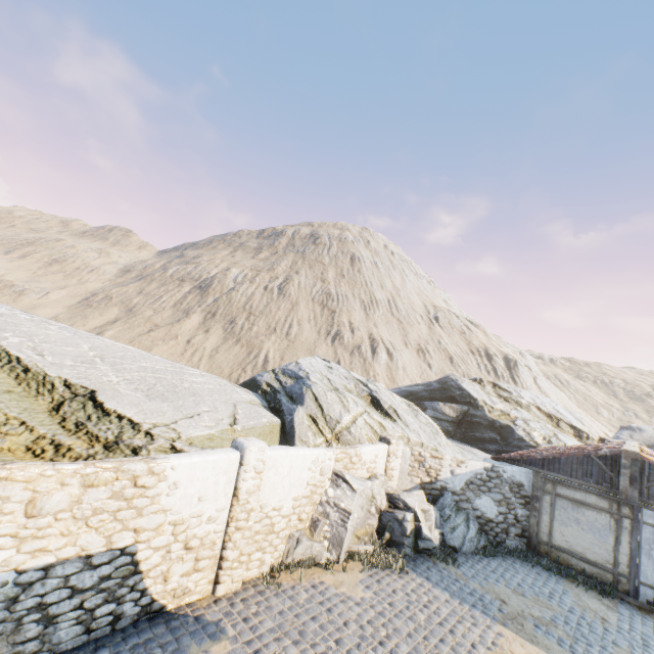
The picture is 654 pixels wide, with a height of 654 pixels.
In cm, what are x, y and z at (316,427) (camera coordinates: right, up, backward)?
(-41, -389, -1262)

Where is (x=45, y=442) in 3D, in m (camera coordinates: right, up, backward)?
(-6.68, -2.75, -7.75)

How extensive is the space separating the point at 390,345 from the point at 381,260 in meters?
33.9

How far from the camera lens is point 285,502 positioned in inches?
341

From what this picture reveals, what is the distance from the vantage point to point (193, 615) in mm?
6535

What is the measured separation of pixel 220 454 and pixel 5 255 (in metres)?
84.3

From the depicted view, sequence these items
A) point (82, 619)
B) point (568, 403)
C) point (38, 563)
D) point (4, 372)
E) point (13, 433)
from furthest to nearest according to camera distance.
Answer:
point (568, 403) > point (4, 372) > point (13, 433) > point (82, 619) > point (38, 563)

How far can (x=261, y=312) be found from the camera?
51.8 m

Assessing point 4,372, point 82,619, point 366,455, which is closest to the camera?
point 82,619

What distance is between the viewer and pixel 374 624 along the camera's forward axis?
720cm

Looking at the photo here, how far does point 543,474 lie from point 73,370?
16.3 m

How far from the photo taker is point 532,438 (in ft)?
73.2

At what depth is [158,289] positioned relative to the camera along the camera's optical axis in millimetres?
56719

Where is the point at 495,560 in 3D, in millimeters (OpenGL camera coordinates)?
(5767, -8011, -11219)

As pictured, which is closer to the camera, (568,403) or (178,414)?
(178,414)

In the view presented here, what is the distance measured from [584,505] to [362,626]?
30.3 ft

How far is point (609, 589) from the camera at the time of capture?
10.4 m

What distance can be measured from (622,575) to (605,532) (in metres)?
1.16

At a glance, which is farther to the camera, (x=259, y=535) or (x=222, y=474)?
(x=259, y=535)

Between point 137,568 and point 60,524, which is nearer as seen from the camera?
point 60,524

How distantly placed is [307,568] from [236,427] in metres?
4.53

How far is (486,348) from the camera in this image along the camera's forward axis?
188 ft

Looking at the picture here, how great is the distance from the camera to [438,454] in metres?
12.5
